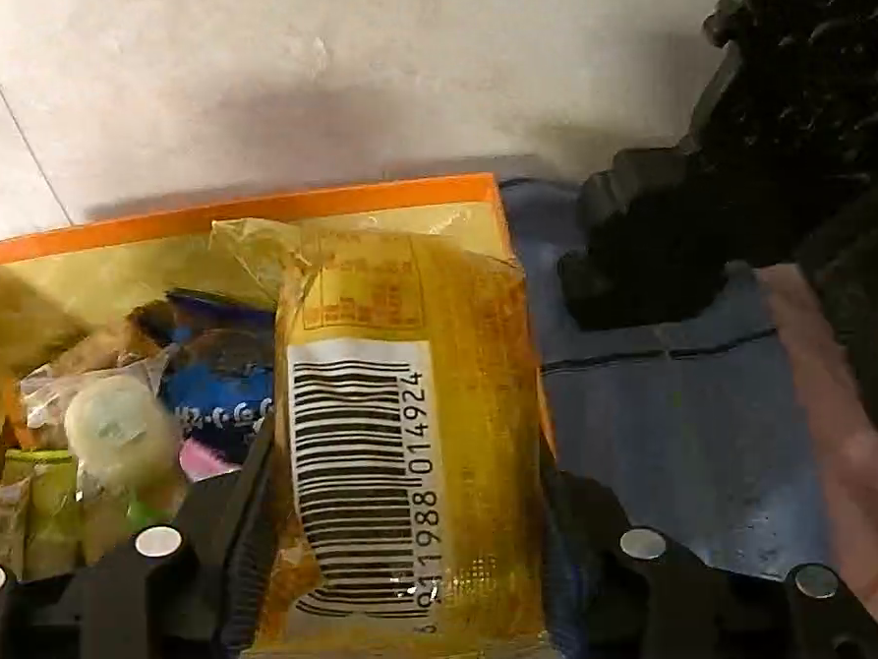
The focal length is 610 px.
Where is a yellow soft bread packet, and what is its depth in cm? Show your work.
Pixel: (406, 410)
Edges: (276, 455), (539, 444)
Span in the image = √((539 − 276)² + (455 − 444)²) = 263 px
Actual span ≈ 4.8 cm
Depth = focal length × actual span / span in the image = 610 × 4.8 / 263 = 11.1 cm
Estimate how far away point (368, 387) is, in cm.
10.7
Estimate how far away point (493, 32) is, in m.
0.311
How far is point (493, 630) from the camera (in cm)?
9.3
